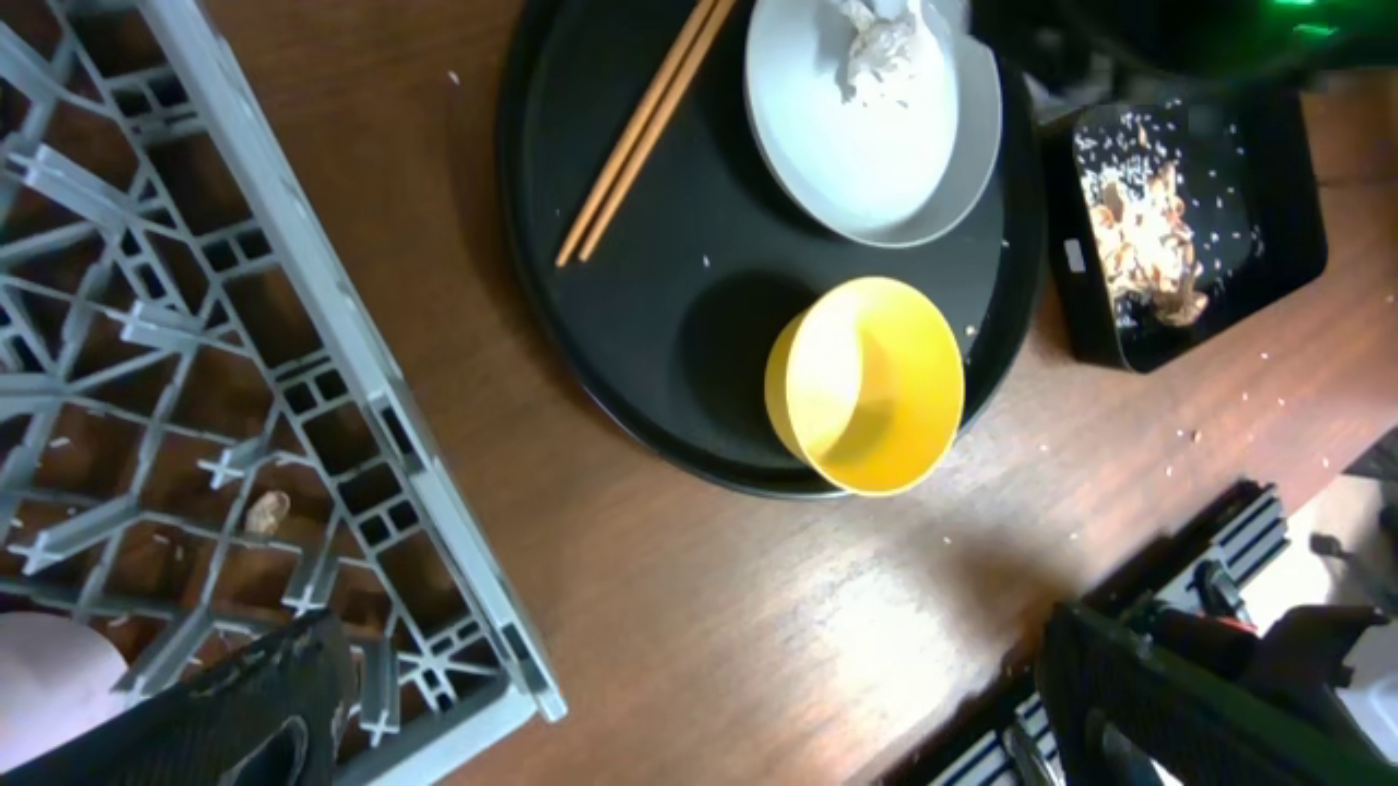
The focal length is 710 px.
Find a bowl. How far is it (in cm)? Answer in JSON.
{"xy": [866, 380], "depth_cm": 44.3}
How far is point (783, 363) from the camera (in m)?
0.387
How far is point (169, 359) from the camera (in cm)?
29.3
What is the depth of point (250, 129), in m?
0.229
